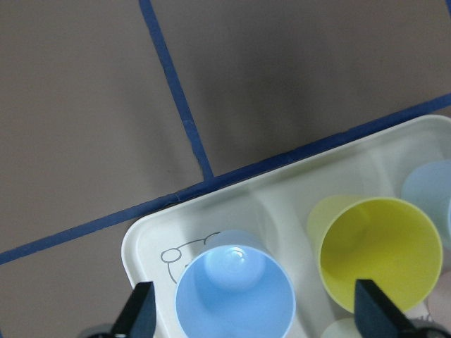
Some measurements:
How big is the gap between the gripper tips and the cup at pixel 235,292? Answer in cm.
Around 13.5 cm to the cup at pixel 235,292.
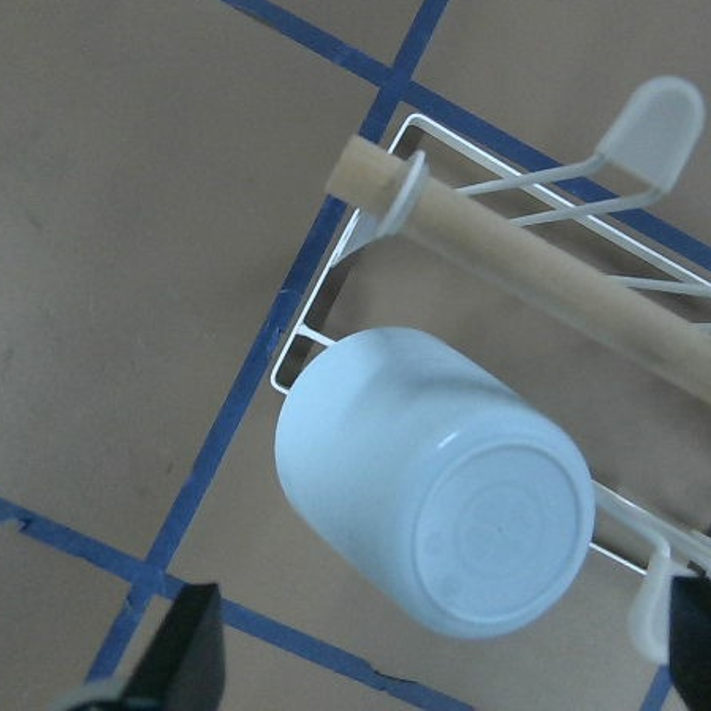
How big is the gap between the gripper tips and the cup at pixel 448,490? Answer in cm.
Around 2.3 cm to the cup at pixel 448,490.
